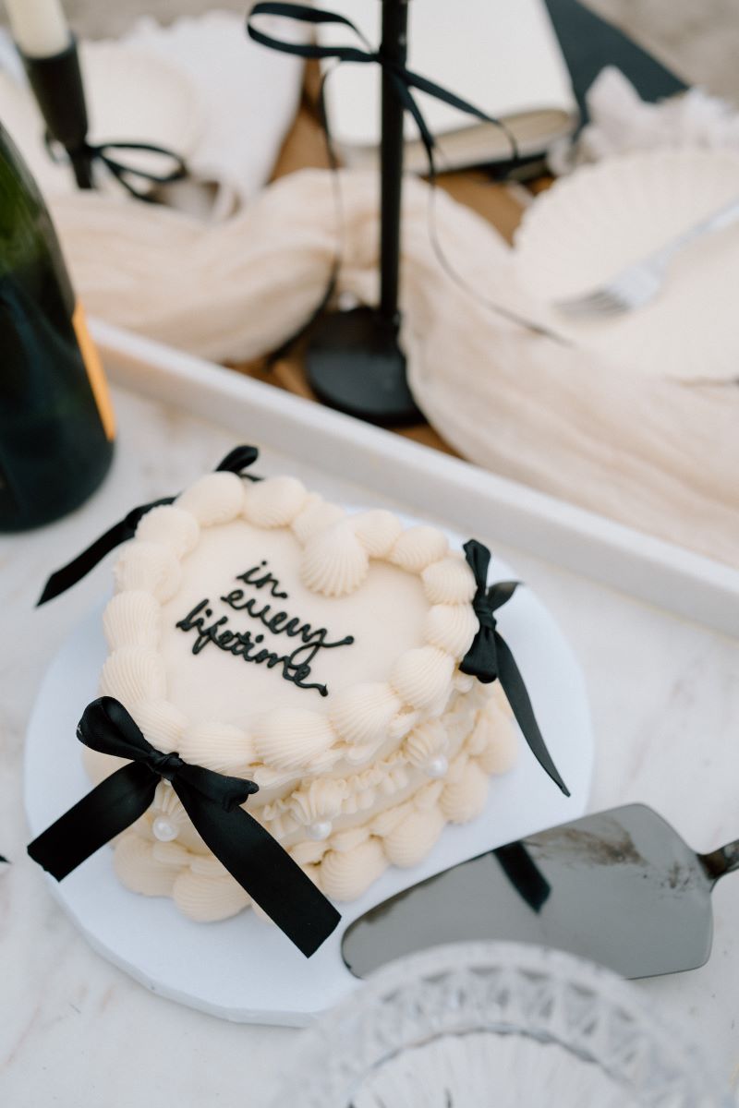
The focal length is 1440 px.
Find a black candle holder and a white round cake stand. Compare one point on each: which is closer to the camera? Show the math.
Black candle holder: at (63, 105), depth ≈ 79.4 cm
White round cake stand: at (242, 940), depth ≈ 60.8 cm
Depths: 60.8 < 79.4
Closer to the camera: white round cake stand
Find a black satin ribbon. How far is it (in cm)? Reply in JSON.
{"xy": [205, 819], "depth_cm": 56.6}
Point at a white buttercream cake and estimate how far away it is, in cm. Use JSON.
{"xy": [298, 685], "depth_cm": 58.5}
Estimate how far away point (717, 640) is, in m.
0.72
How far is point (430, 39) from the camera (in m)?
0.98
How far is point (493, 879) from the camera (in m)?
0.61
